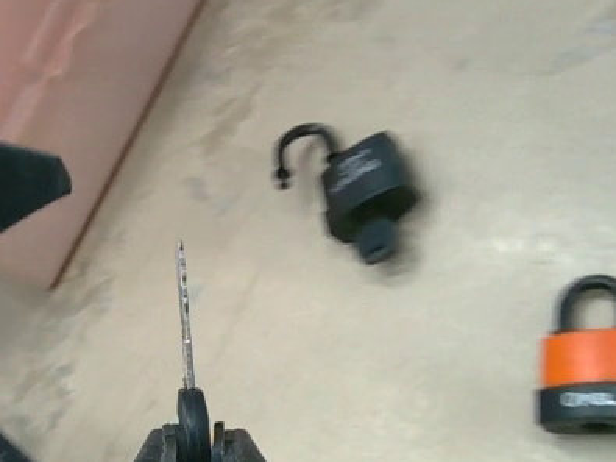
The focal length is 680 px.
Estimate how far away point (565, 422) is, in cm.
28.4
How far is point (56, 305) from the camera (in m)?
0.622
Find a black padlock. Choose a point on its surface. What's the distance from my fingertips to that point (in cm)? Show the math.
Where the fingertips would meet: pixel (203, 426), depth ≈ 14.8 cm
Black padlock: pixel (371, 195), depth ≈ 38.5 cm
Forward = object depth − fingertip depth = 38.5 − 14.8 = 23.7 cm
Right of the fingertips ≈ 9.3 cm
Down from the fingertips ≈ -8.9 cm
Total distance = √(forward² + right² + down²) = √(23.7² + 9.3² + (-8.9)²) = 27.0 cm
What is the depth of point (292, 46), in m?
0.524
